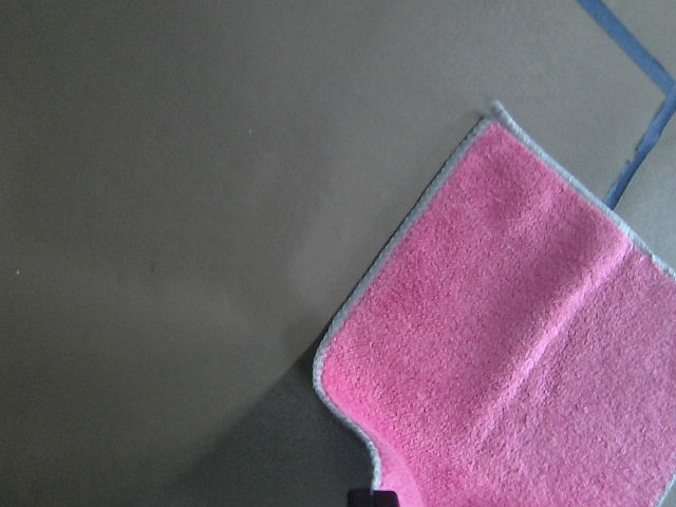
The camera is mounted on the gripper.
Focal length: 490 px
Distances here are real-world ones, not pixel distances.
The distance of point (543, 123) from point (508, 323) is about 10.5 cm.
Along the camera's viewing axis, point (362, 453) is 24.6 cm out.
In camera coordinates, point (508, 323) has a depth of 25.7 cm.
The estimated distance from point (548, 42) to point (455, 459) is 22.0 cm.
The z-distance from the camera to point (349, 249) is 23.2 cm.
